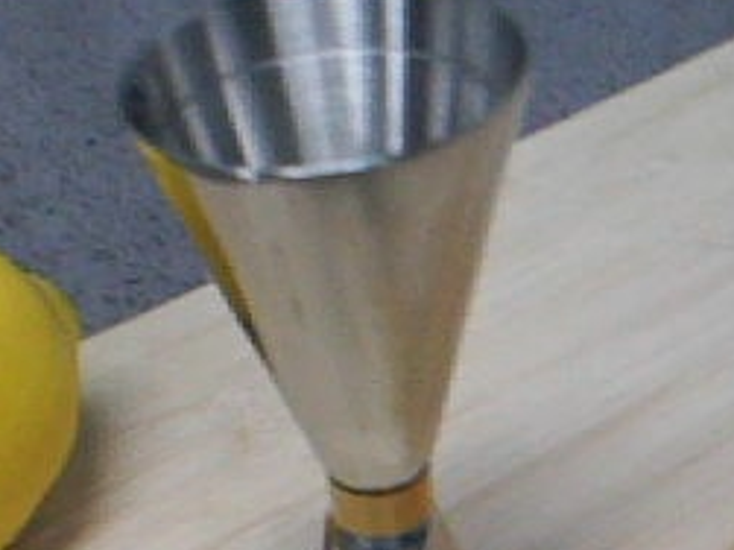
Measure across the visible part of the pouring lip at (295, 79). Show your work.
Physical size ≈ 4.6 cm
Opposite edges: (121, 106), (526, 44)
Size in pixels = sqrt((526 - 121)^2 + (106 - 44)^2) = 410 px
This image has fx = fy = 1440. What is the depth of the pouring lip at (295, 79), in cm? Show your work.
Depth = focal length * physical size / size in pixels = 1440 * 4.6 / 410 = 16.2 cm
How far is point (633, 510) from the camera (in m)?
0.269
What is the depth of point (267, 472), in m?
0.287
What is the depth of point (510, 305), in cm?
32.1
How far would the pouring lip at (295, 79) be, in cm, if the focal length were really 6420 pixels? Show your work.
Depth = focal length * physical size / size in pixels = 6420 * 4.6 / 410 = 72.0 cm
